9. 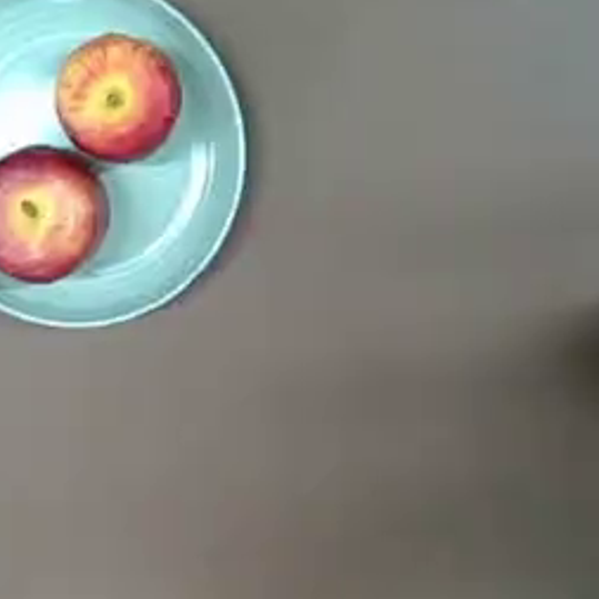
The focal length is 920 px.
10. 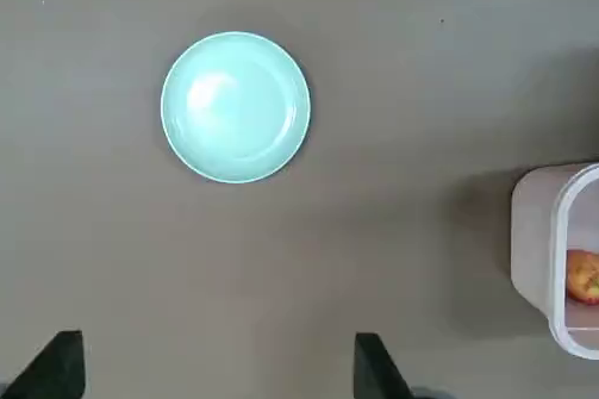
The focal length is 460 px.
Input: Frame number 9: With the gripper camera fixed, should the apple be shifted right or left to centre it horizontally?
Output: right
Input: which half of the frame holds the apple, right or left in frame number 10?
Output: right
